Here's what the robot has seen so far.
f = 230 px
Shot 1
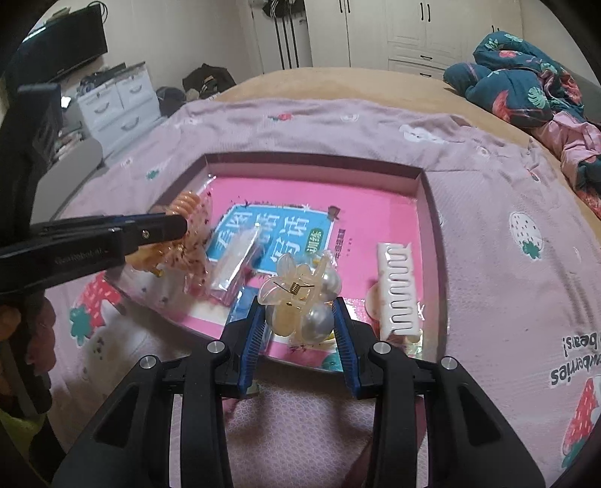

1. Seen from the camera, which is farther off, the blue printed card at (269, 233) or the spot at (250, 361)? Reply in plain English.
Of the blue printed card at (269, 233) and the spot at (250, 361), the one farther from the camera is the blue printed card at (269, 233).
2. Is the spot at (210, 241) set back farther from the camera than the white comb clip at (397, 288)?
yep
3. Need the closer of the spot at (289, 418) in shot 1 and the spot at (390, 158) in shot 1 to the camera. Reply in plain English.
In the depth comparison of the spot at (289, 418) in shot 1 and the spot at (390, 158) in shot 1, the closer one is the spot at (289, 418) in shot 1.
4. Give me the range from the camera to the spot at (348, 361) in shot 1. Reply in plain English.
The z-distance from the camera to the spot at (348, 361) in shot 1 is 3.0 inches.
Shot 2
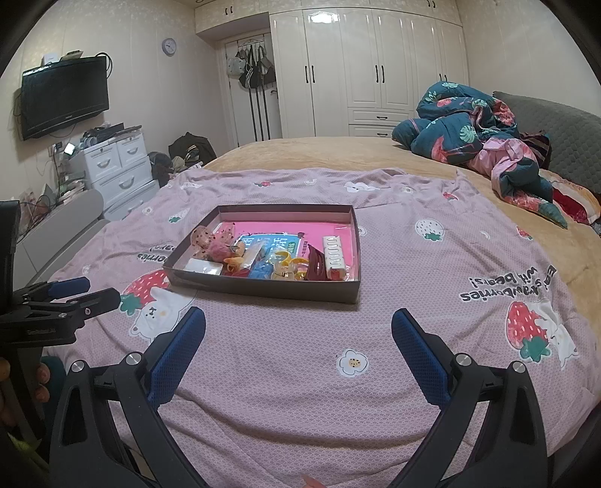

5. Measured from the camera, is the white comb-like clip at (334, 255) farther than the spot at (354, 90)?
nope
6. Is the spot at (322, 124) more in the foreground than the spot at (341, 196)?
nope
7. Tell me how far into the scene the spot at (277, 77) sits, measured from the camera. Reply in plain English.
The spot at (277, 77) appears at a camera distance of 84.4 inches.
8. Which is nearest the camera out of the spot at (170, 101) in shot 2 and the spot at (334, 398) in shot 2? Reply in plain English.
Measured from the camera, the closer of the spot at (170, 101) in shot 2 and the spot at (334, 398) in shot 2 is the spot at (334, 398) in shot 2.
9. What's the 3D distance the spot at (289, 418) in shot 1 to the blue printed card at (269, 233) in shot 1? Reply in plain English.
distance from the spot at (289, 418) in shot 1 to the blue printed card at (269, 233) in shot 1 is roughly 6.7 inches
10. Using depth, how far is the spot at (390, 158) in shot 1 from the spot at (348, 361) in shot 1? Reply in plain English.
From the spot at (390, 158) in shot 1 to the spot at (348, 361) in shot 1 it is 11.6 inches.
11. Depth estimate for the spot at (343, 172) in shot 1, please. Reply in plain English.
The distance from the camera to the spot at (343, 172) in shot 1 is 10.6 inches.
